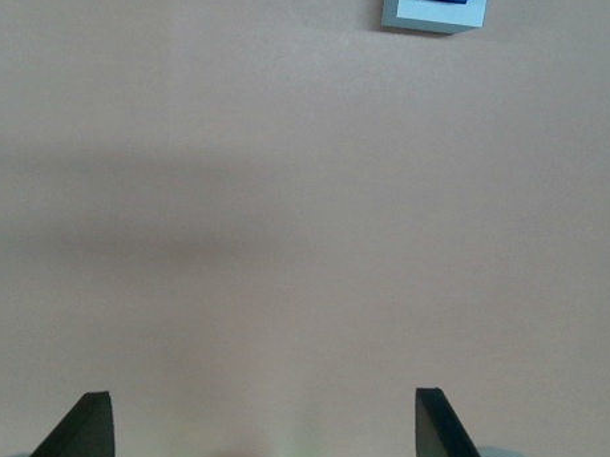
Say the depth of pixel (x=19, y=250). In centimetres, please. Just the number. 62.1
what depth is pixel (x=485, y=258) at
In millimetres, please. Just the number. 666
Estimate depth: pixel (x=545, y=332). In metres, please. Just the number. 0.700
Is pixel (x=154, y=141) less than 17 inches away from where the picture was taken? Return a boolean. false
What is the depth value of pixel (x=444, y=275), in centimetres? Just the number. 66.8
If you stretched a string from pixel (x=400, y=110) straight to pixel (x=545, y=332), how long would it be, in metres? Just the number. 0.365
